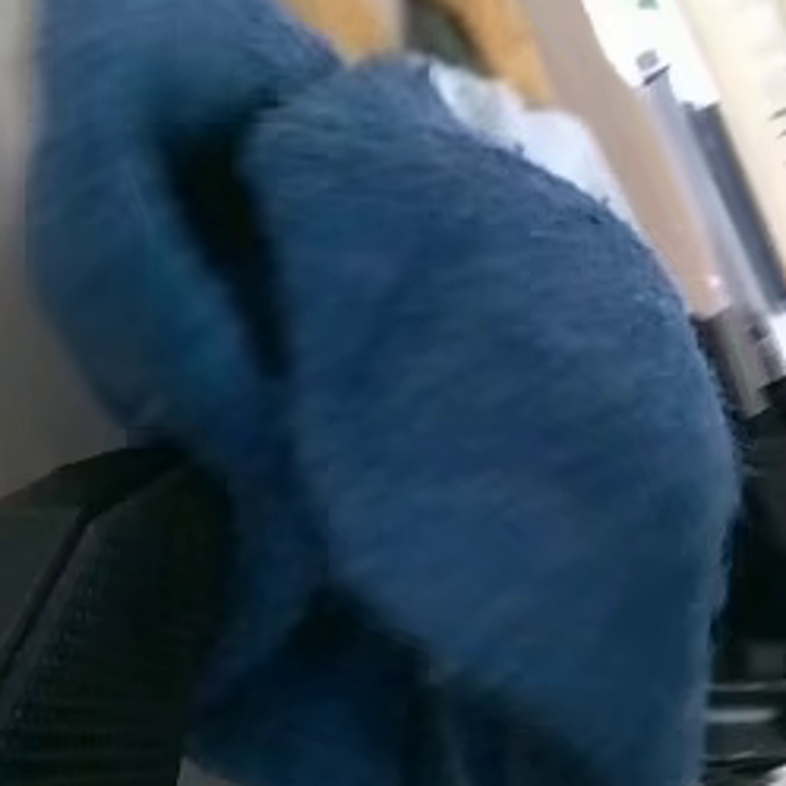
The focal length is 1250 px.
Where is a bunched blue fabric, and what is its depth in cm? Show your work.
Location: (437, 471)
Edge pixels: (170, 445), (665, 274)
Size in the image = sqrt((665 - 170)^2 + (445 - 274)^2) = 524 px
True size ≈ 4.0 cm
Distance from the camera = focal length * true size / size in the image = 1250 * 4.0 / 524 = 9.5 cm
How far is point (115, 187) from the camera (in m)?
0.086
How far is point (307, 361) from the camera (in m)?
0.090
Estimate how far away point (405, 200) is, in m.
0.093
